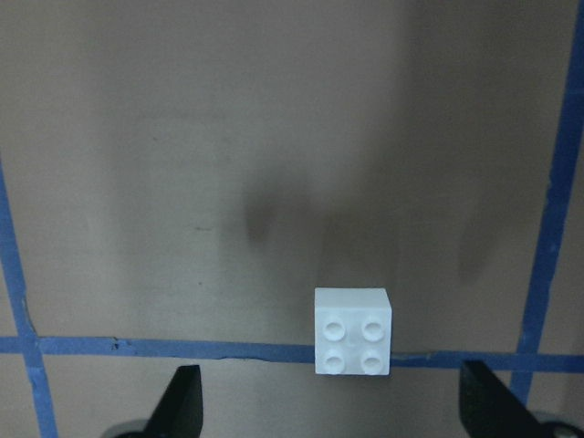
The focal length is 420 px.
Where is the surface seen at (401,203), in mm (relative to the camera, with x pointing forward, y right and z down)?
(179, 45, -8)

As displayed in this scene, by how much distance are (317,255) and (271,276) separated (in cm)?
2.3

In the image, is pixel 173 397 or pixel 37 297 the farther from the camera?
pixel 37 297

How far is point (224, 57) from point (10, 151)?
10.2 cm

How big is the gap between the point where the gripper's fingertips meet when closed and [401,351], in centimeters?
5.6

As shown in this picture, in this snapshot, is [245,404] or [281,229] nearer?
[281,229]

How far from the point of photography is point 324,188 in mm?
180

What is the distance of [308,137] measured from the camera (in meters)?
0.17

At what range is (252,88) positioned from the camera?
0.556ft

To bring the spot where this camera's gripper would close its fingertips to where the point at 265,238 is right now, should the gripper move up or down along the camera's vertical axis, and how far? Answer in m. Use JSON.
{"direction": "up", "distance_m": 0.050}

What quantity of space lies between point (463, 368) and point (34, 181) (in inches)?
7.44

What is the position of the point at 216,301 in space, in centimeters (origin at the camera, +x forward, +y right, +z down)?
(19.8, -3.6, 3.8)

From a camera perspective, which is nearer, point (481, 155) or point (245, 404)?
point (481, 155)

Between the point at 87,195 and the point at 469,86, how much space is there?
6.54 inches

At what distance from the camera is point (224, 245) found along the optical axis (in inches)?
7.47

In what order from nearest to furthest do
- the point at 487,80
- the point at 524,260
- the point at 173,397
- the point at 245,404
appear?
the point at 173,397
the point at 487,80
the point at 524,260
the point at 245,404

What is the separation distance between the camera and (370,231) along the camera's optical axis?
184mm

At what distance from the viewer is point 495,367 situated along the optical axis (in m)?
0.20

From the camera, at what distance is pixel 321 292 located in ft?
0.62

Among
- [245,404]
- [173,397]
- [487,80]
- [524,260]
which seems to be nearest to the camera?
[173,397]

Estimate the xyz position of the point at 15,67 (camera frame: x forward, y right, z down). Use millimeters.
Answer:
(172, -114, -62)

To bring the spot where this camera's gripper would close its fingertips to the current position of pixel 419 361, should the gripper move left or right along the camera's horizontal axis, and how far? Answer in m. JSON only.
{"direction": "right", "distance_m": 0.047}

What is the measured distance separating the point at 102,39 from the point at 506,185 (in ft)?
0.57

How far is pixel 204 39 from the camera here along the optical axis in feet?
0.54

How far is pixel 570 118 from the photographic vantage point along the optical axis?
166 millimetres

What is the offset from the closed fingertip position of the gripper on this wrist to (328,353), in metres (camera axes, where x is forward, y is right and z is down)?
(0.017, 0.002, -0.002)

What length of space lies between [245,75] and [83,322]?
141 millimetres
